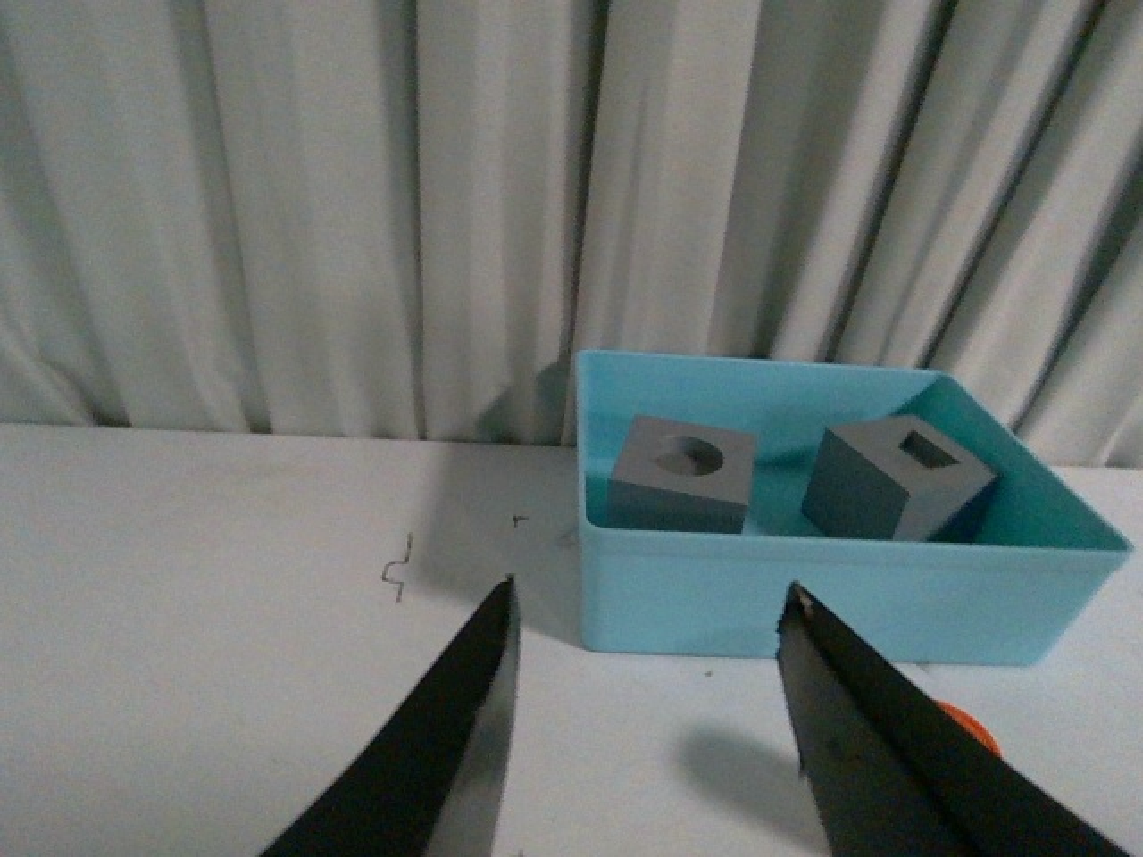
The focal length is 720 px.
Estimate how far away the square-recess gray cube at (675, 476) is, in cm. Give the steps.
True size ≈ 8.7 cm
Endpoints: (612, 469), (751, 486)
Size in the image = √((751 − 612)² + (486 − 469)²) = 140 px
Distance = focal length × true size / size in the image = 720 × 8.7 / 140 = 44.7 cm
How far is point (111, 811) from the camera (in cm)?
34.1
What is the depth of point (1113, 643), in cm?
47.6
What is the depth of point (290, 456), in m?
0.605
